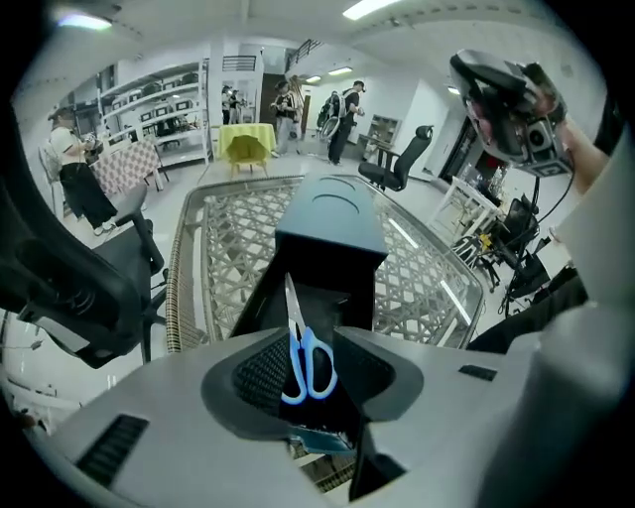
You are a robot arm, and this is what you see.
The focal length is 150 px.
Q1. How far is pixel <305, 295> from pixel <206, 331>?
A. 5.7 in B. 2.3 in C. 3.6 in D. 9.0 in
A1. A

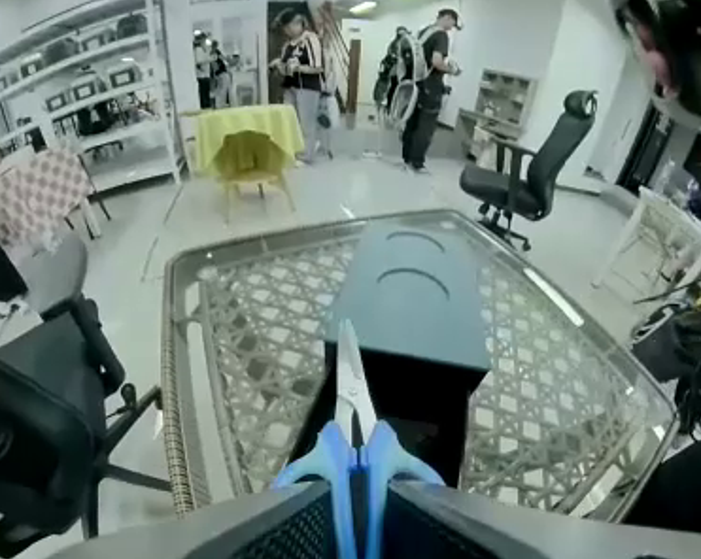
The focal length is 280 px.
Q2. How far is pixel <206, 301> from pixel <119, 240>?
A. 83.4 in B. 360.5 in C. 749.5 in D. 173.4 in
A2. A

